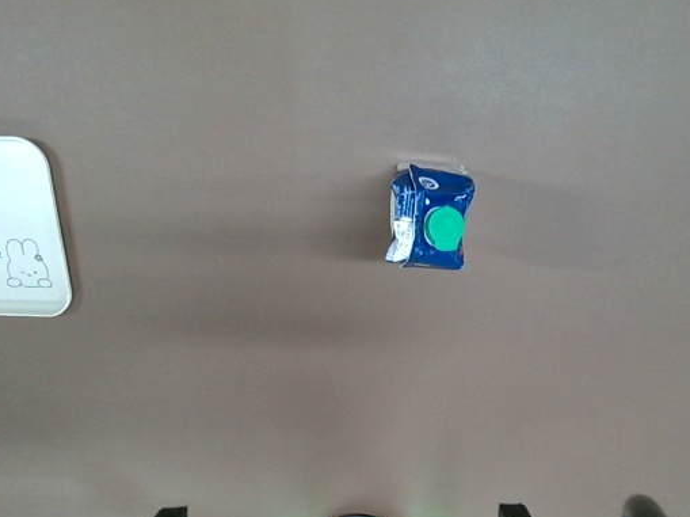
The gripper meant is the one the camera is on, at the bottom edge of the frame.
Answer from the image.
Fingertips to the green cap @ (x=443, y=224): how far?
Answer: approximately 29.4 cm
